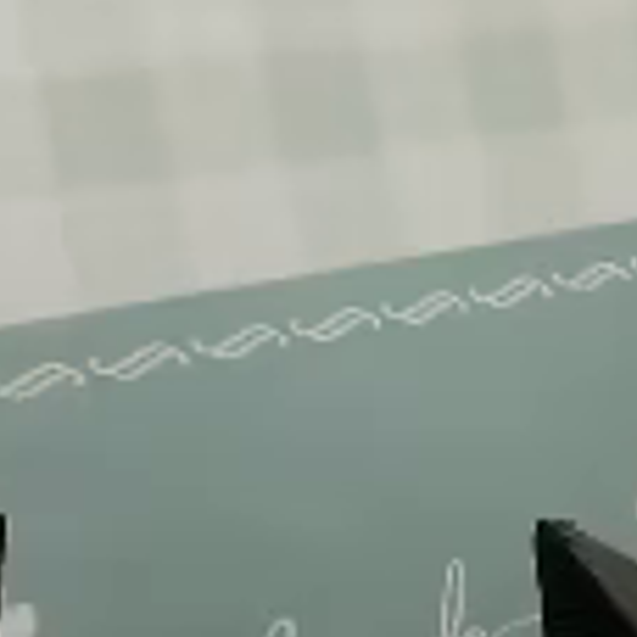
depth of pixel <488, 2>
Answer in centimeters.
49.3cm
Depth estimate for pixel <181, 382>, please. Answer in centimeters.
42.5cm
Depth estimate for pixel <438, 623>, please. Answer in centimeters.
44.1cm
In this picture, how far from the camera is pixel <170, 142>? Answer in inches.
17.2in
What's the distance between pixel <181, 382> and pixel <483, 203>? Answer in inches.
5.1in
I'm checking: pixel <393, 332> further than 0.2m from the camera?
yes
